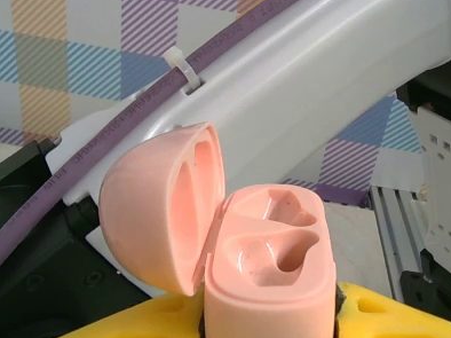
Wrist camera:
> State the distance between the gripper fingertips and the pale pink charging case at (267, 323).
My estimate: 3.4 centimetres.
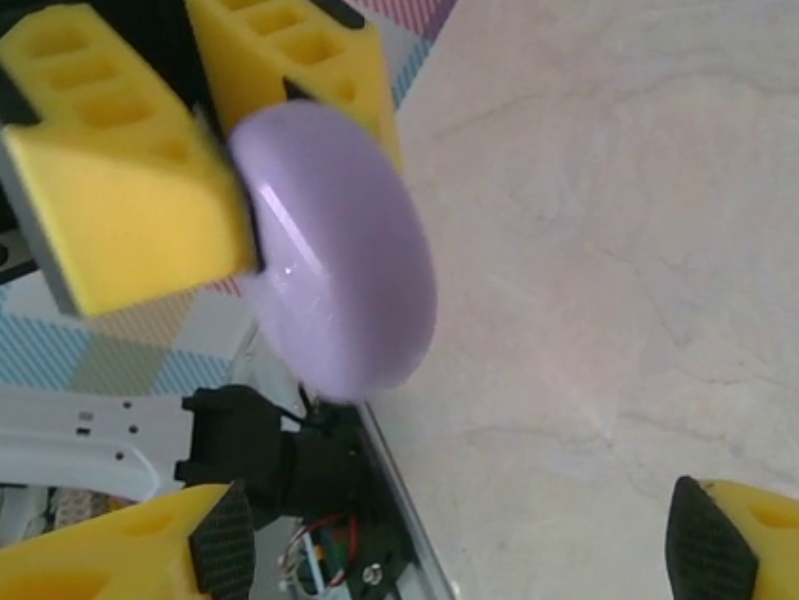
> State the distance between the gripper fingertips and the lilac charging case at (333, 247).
My estimate: 3.9 centimetres.
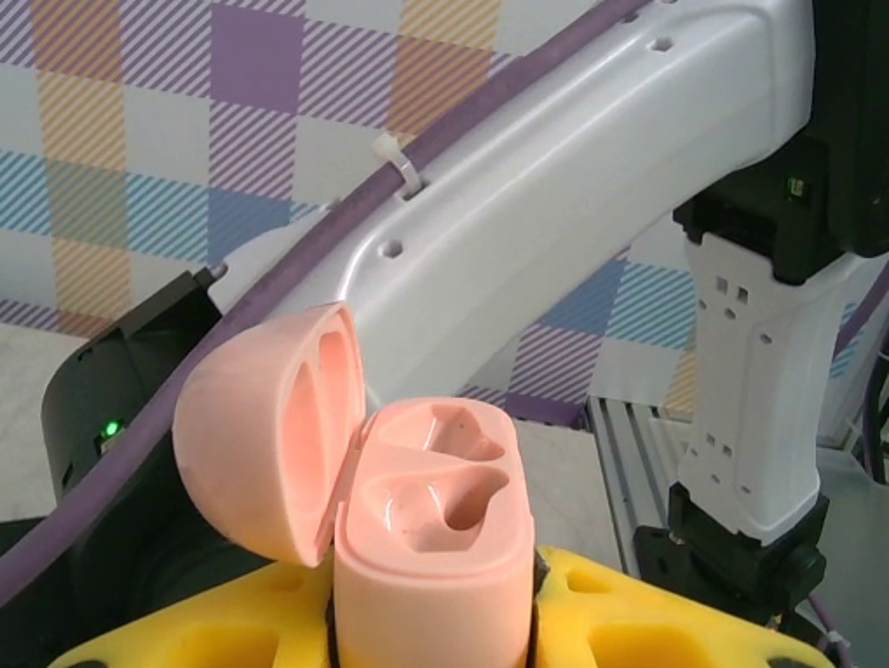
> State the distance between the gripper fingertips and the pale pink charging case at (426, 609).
My estimate: 3.4 centimetres.
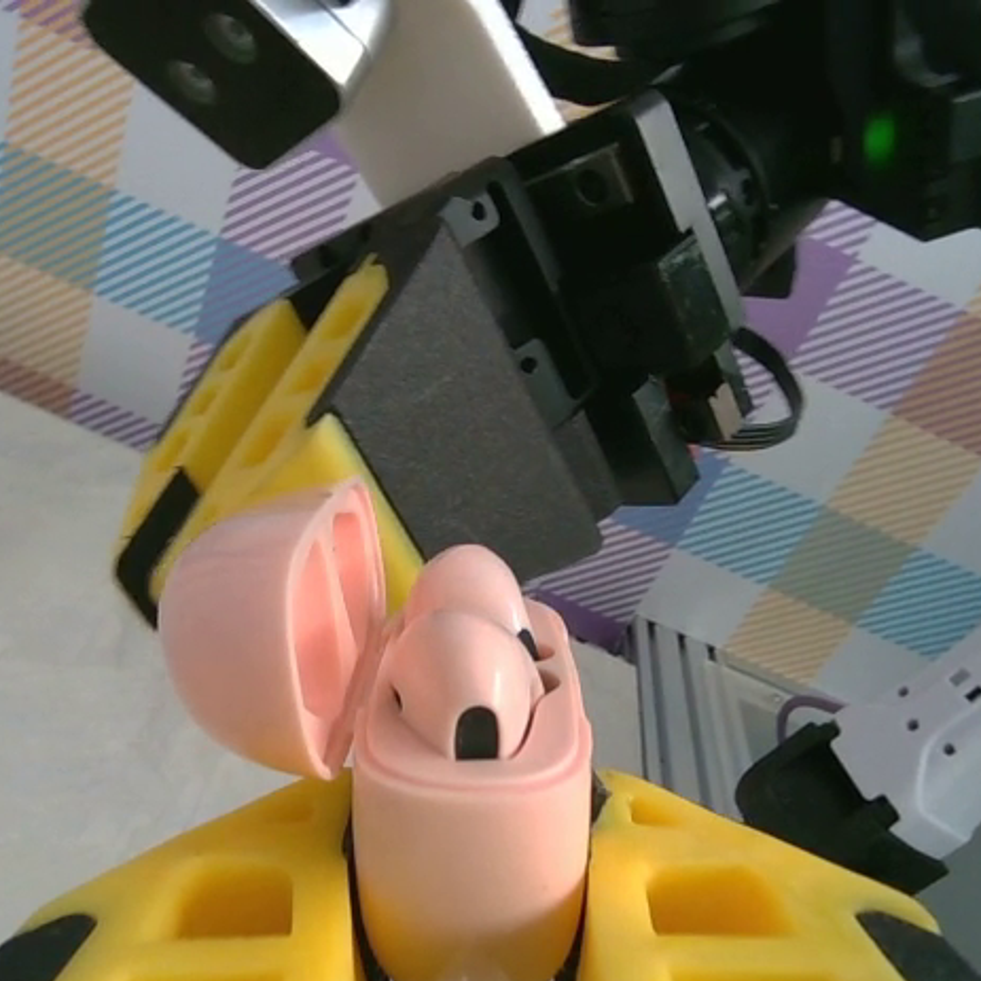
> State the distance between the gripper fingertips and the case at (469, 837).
My estimate: 3.4 centimetres.
